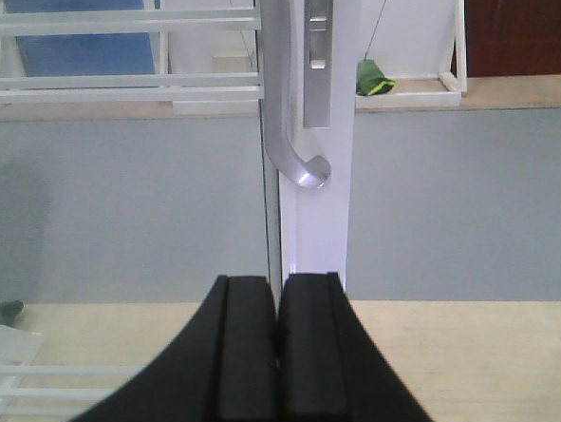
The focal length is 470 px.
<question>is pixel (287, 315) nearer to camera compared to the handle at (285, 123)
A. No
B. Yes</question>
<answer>B</answer>
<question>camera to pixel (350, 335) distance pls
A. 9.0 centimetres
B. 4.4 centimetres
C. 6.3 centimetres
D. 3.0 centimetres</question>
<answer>A</answer>
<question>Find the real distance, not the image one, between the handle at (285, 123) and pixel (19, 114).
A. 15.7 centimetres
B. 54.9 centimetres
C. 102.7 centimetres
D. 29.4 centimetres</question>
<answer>D</answer>
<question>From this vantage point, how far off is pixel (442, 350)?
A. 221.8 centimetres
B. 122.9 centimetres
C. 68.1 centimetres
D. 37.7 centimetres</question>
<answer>B</answer>
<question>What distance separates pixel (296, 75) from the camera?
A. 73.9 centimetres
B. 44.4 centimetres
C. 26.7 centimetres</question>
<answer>B</answer>
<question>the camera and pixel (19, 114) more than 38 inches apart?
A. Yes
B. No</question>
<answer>B</answer>
